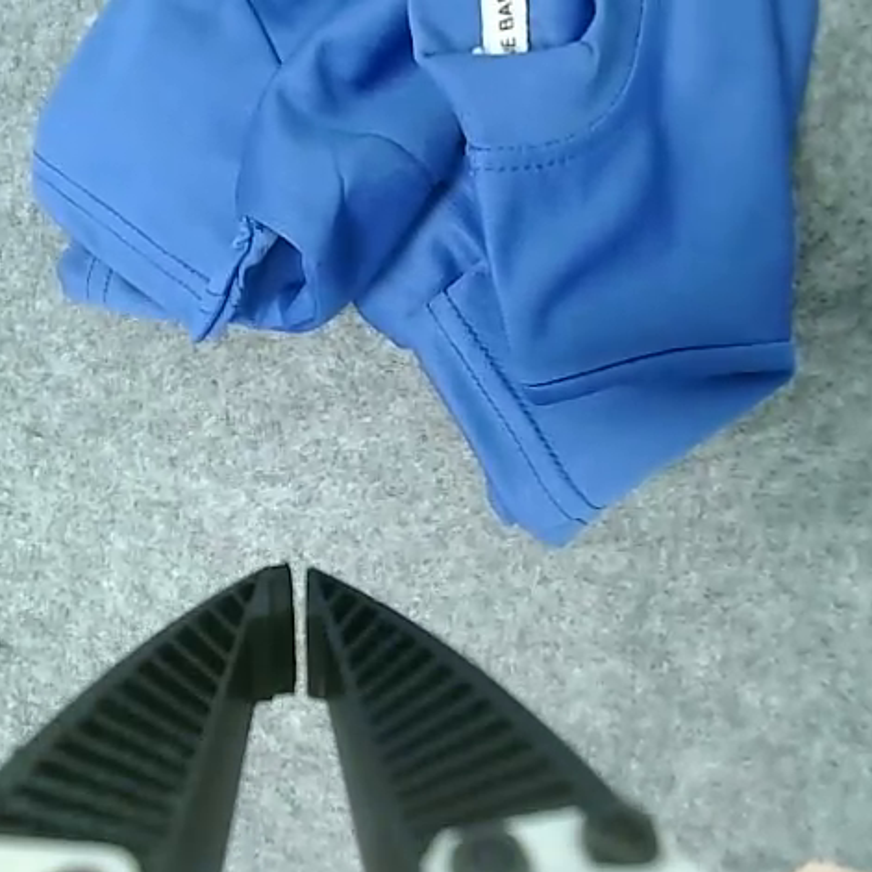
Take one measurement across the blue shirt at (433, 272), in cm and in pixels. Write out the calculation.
Real size: about 21.4 cm
Endpoints: (60, 272), (793, 272)
Apparent size = 793 - 60 = 733 px
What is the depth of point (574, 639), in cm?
24.7
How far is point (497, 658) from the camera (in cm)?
25.4
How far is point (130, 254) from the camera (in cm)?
26.6
